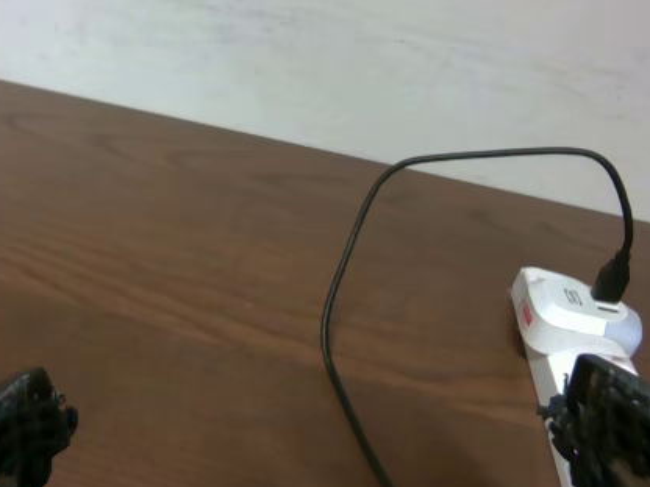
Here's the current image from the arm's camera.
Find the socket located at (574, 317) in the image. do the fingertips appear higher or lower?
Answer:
In the image, the fingertips appear lower than the socket located at (574, 317).
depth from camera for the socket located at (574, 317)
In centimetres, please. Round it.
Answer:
Around 32 centimeters.
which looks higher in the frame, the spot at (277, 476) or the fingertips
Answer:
The fingertips are higher in the frame.
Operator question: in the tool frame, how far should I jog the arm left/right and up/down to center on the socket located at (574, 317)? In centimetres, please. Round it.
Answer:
The gripper should go 17 centimeters to the right and 11 centimeters down.
